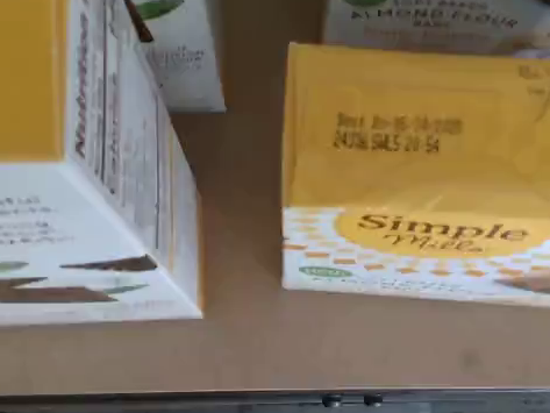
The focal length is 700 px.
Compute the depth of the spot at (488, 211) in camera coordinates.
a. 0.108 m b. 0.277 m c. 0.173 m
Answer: c
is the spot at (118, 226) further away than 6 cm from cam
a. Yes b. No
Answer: a
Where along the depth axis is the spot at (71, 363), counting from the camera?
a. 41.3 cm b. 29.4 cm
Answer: b
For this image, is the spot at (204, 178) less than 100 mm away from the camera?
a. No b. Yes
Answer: a
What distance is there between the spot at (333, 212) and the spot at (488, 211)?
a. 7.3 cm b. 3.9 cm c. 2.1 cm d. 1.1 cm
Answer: b
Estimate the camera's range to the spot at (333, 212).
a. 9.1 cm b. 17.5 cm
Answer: b
